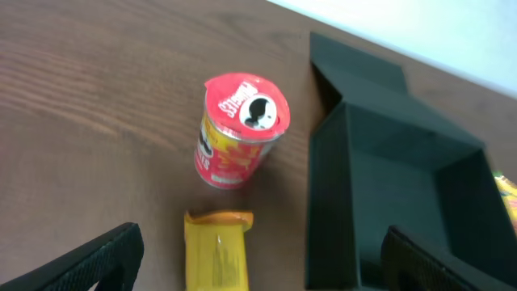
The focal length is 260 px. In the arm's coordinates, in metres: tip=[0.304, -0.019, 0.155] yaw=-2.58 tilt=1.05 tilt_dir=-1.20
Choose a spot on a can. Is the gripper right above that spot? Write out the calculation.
Can: pixel (246, 116)
Spot straight below the gripper: (203, 276)
Offset right in the picture ≈ 0.010 m
Offset up in the picture ≈ 0.107 m
Picture right, in the arm's axes = (cos(yaw), sin(yaw)) = (cos(-2.58), sin(-2.58)) = (-0.846, -0.533)
Picture up, in the arm's axes = (-sin(yaw), cos(yaw)) = (0.533, -0.846)
Move = offset right × picture right + offset up × picture up = 0.010 × (-0.846, -0.533) + 0.107 × (0.533, -0.846) = (0.049, -0.096) m
Goal = tip + move = (0.304, -0.019) + (0.049, -0.096) = (0.353, -0.115) m
Distance to move = √(0.049² + (-0.096)²) = 0.108 m
Lined up (within 0.02 m)? 0.108 ≥ 0.02, so no
